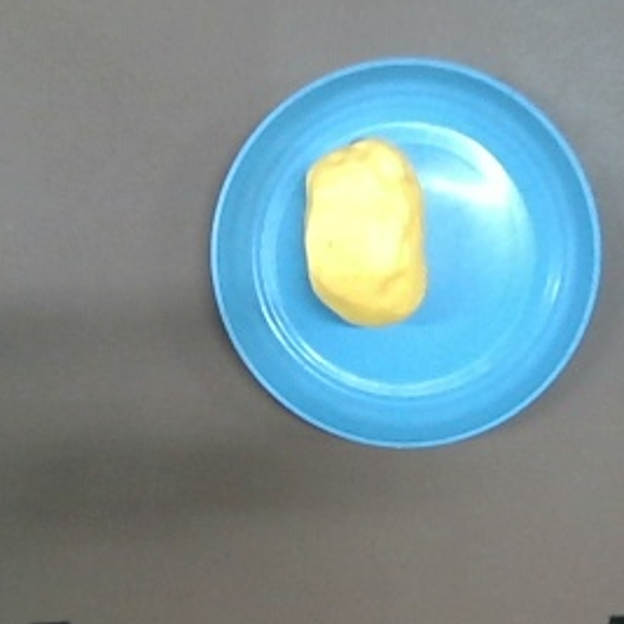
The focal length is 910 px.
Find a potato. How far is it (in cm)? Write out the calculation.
Pixel: (363, 232)
Edge pixels: (365, 139), (365, 326)
Size in pixels = 326 - 139 = 187 px
Physical size ≈ 9.0 cm
Distance from the camera = focal length · physical size / size in pixels = 910 · 9.0 / 187 = 43.8 cm
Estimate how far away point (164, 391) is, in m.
0.488
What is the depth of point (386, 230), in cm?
42.7
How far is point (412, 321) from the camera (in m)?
0.475
